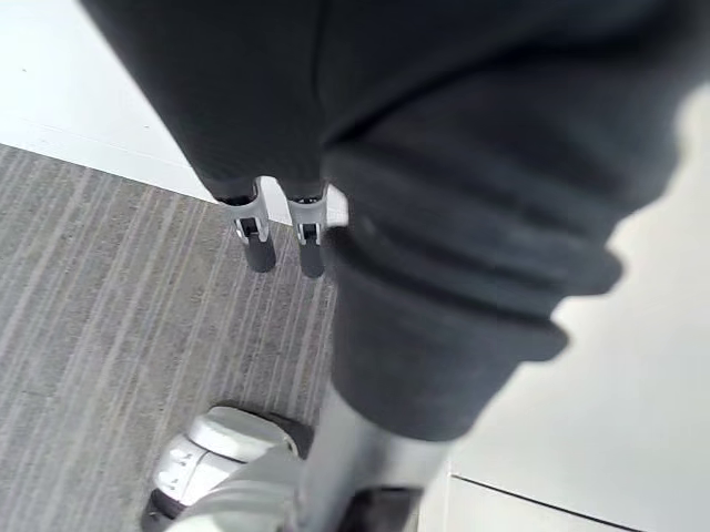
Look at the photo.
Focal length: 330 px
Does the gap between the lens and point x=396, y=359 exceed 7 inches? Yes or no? No.
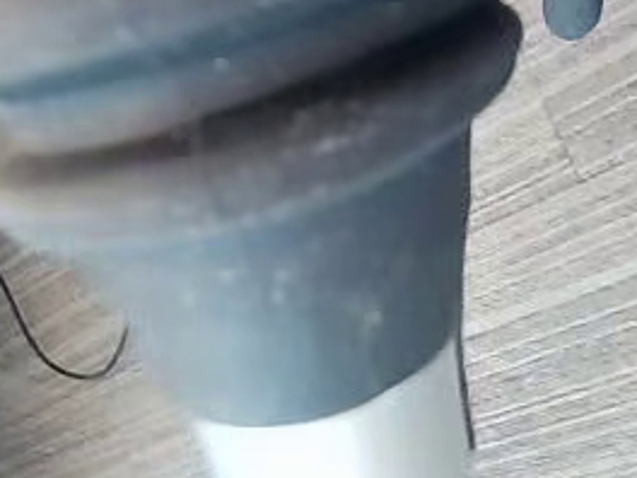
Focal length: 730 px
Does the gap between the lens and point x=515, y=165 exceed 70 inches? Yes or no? No.
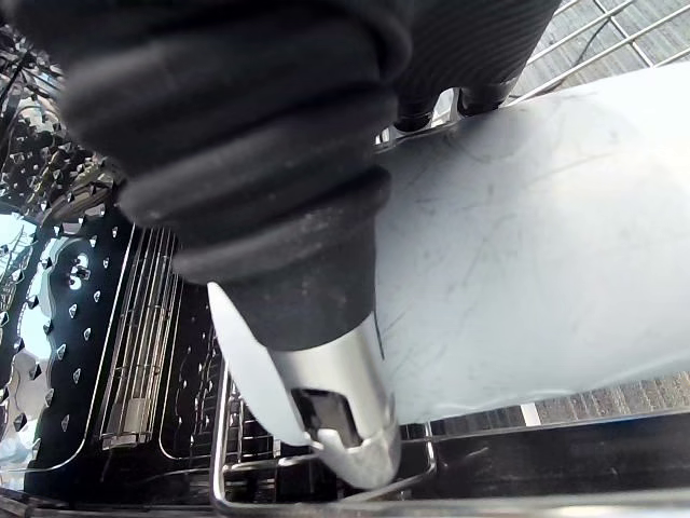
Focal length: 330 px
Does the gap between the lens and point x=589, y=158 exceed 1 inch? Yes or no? Yes.
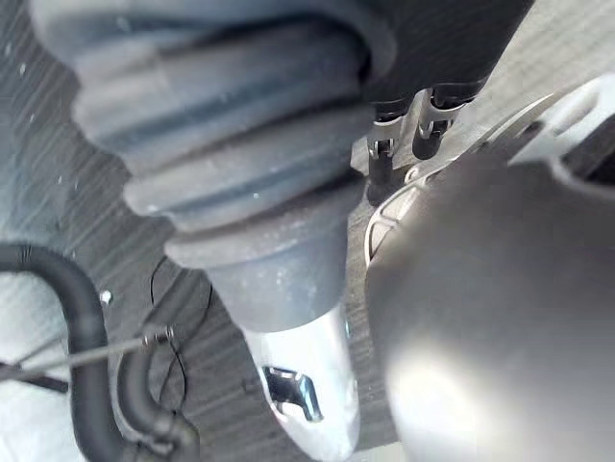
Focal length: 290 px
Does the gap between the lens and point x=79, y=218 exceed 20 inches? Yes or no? Yes.
